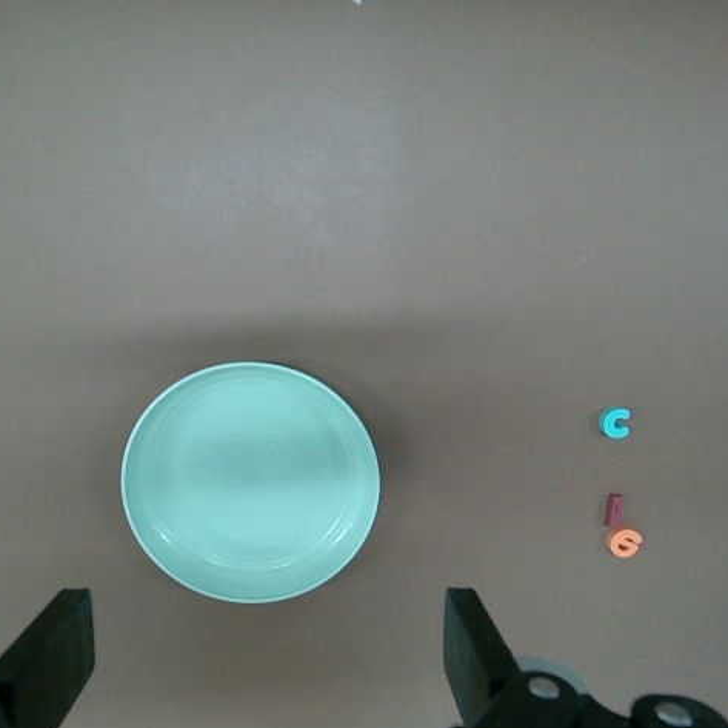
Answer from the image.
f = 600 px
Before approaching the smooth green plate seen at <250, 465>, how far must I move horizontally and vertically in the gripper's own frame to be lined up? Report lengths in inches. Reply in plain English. Aligning the claw with the smooth green plate seen at <250, 465> in the tool frame takes 1.4 inches to the left and 1.4 inches down.
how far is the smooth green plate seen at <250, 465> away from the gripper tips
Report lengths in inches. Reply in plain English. From the end effector fingertips to the smooth green plate seen at <250, 465> it is 12.3 inches.
